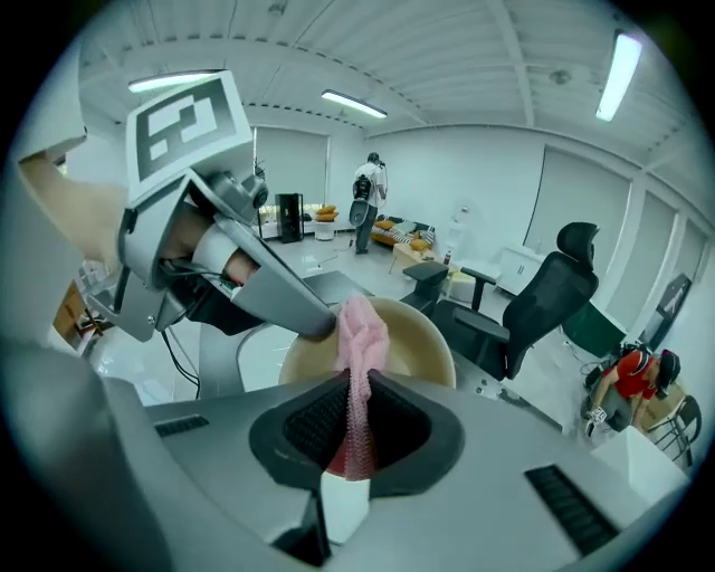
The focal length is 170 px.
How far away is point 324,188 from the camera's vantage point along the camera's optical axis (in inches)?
146.94

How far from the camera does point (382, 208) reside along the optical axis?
3900 millimetres

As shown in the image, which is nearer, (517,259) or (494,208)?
(517,259)

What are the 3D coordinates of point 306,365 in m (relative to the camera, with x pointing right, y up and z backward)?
(-0.044, -0.062, -0.123)

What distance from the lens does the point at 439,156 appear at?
2.596 m

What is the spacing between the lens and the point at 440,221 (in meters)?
3.022

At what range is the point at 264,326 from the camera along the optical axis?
0.390 meters

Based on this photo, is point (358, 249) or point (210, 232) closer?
point (210, 232)

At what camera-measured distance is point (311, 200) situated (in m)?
3.725

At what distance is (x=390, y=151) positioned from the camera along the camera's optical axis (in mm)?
3235

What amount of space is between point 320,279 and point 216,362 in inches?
15.91

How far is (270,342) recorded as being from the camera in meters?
0.355

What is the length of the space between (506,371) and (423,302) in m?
0.771

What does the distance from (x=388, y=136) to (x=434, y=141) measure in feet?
3.882

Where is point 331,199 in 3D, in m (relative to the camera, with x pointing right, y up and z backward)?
(-0.771, 2.224, -3.939)

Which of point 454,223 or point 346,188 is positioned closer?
point 454,223

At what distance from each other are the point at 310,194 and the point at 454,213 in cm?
317.6

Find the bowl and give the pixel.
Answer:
(422, 336)

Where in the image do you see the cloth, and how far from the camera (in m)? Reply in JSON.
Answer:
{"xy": [361, 332], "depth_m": 0.115}
